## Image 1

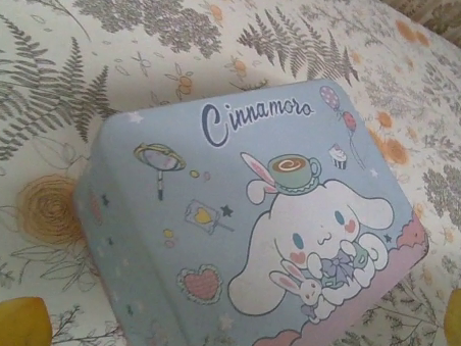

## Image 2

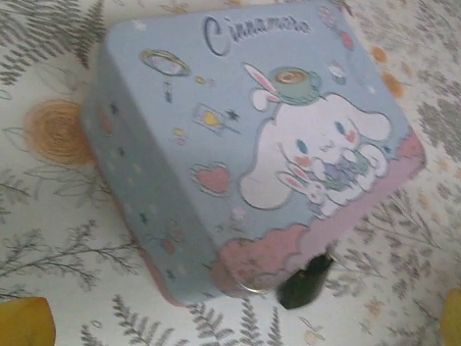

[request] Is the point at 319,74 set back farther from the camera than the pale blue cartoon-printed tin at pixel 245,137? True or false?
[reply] True.
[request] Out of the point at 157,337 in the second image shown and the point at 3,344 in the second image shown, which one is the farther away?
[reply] The point at 157,337 in the second image shown is deeper.
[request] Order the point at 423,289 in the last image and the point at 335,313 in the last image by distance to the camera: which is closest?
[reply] The point at 335,313 in the last image is in front.
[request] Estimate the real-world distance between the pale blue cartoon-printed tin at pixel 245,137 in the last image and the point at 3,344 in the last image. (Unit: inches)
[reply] Estimated: 5.0 inches.
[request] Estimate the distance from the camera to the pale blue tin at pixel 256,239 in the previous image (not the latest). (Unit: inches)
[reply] That's 7.1 inches.
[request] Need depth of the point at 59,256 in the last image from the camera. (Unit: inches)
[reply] Maybe 7.6 inches.
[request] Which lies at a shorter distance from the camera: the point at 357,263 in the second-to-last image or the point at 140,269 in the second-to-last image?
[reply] The point at 140,269 in the second-to-last image is nearer the lens.
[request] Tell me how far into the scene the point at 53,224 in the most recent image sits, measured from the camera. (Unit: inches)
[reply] The point at 53,224 in the most recent image sits about 7.8 inches away.
